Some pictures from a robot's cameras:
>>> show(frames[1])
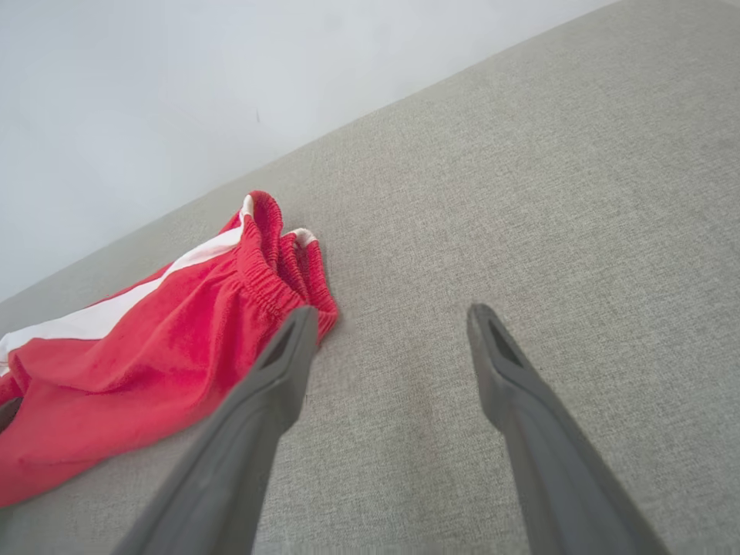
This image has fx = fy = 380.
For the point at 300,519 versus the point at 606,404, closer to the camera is the point at 606,404.
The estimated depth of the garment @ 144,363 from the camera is two hundred thirty-nine millimetres.
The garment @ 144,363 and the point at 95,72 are four hundred thirty-three millimetres apart.
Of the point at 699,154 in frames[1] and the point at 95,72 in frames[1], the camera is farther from the point at 95,72 in frames[1].
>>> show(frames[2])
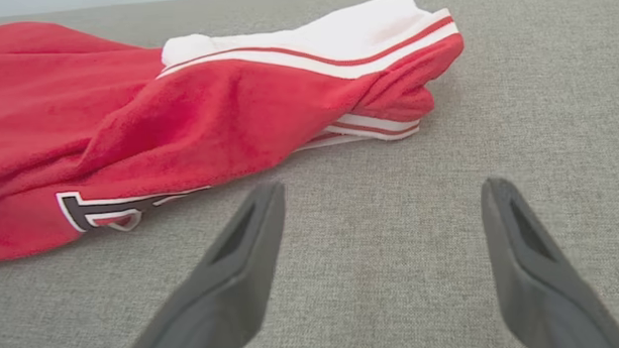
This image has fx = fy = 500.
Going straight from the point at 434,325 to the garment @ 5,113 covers two hundred thirty-one millimetres.
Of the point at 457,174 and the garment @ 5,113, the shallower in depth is the point at 457,174.
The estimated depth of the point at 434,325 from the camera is one hundred eighty-two millimetres.
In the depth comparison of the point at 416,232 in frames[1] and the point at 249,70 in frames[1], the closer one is the point at 416,232 in frames[1].
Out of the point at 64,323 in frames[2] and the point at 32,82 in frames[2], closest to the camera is the point at 64,323 in frames[2].
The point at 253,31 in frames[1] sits four hundred seventy millimetres from the camera.
